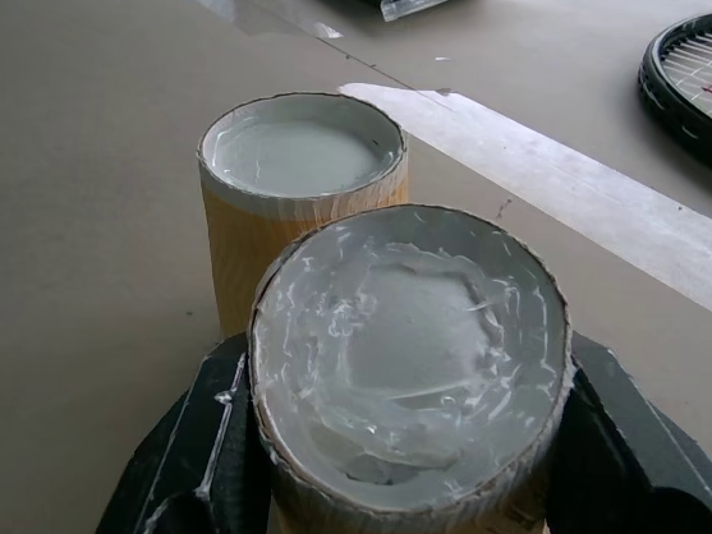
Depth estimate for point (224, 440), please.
6.4 centimetres.
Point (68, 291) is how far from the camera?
20.6 centimetres.
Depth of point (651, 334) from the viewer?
19.1 centimetres.
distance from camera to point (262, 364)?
7.4 centimetres.
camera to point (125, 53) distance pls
35.9 centimetres.
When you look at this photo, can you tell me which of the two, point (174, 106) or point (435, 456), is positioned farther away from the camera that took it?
Point (174, 106).
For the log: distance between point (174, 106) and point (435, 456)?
29.5 centimetres.
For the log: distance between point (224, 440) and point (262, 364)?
1.3 centimetres.
